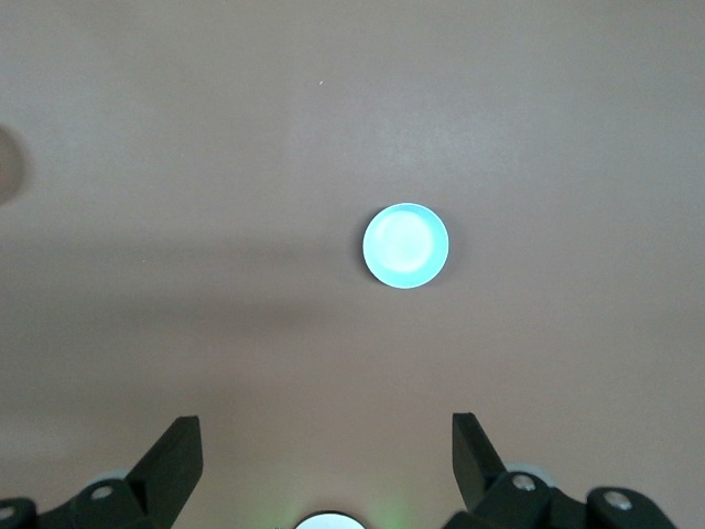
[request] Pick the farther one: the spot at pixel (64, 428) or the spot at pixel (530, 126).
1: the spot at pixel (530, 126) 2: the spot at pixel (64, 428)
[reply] 2
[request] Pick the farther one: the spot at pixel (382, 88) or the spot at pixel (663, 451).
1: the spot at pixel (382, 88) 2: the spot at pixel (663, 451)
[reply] 2
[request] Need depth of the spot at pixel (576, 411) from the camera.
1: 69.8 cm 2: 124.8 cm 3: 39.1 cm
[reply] 1
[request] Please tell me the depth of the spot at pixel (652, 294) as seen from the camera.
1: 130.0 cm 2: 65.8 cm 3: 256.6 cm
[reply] 2
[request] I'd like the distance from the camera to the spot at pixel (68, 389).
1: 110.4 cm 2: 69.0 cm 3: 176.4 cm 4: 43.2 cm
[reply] 2
